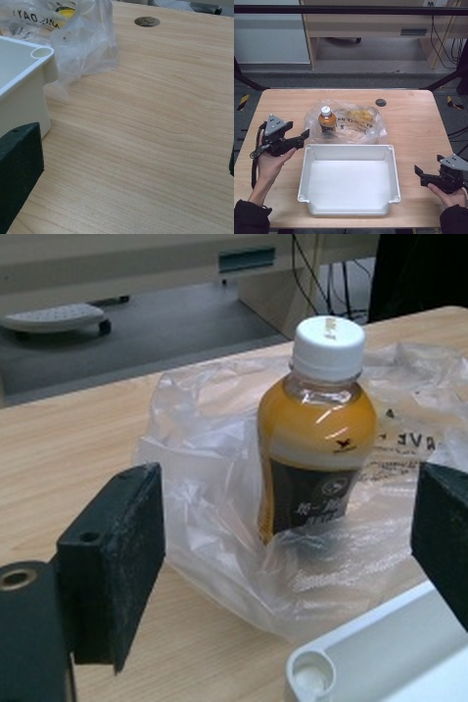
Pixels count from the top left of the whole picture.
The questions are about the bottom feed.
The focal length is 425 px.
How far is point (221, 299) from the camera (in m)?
2.13
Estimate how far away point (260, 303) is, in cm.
194.0
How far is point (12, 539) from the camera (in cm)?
30.1
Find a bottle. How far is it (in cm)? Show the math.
Location: (314, 429)
Endpoints: (258, 429), (377, 429)
Apparent size = 377 − 258 = 119 px
True size ≈ 5.6 cm
Depth = focal length × true size / apparent size = 425 × 5.6 / 119 = 20.0 cm
